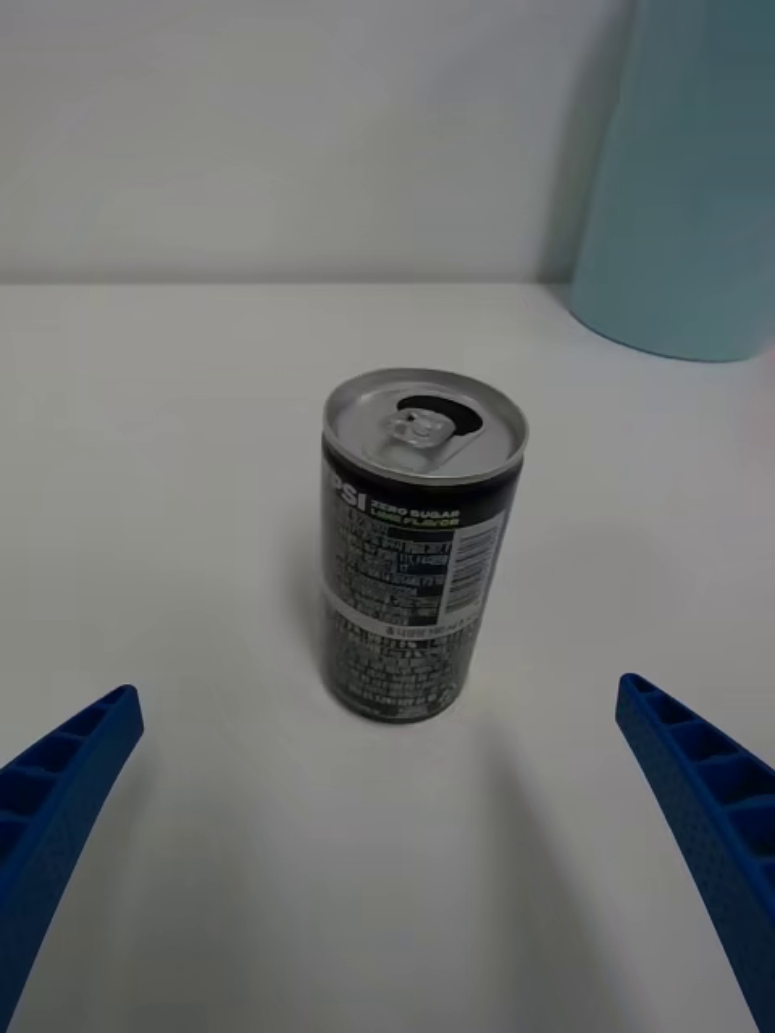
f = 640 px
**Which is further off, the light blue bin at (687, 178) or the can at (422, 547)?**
The light blue bin, I'd say.

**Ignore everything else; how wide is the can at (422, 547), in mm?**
47mm or so.

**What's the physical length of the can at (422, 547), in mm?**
It's 106mm long.

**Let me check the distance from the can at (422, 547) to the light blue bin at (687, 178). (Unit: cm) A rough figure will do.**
Close to 35cm.

